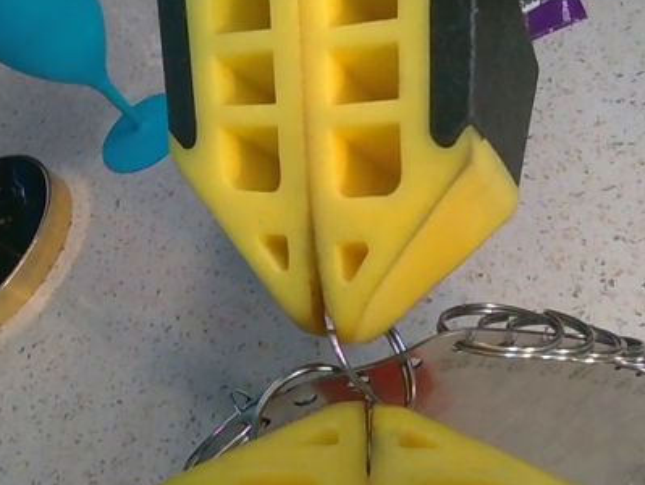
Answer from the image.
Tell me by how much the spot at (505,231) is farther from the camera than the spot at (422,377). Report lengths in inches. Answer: 7.4 in
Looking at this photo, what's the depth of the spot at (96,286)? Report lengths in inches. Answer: 15.6 in
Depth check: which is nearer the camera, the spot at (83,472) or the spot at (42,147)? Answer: the spot at (83,472)
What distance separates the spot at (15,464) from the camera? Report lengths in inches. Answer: 13.7 in
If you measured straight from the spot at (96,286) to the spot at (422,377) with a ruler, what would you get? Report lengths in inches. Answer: 12.8 in
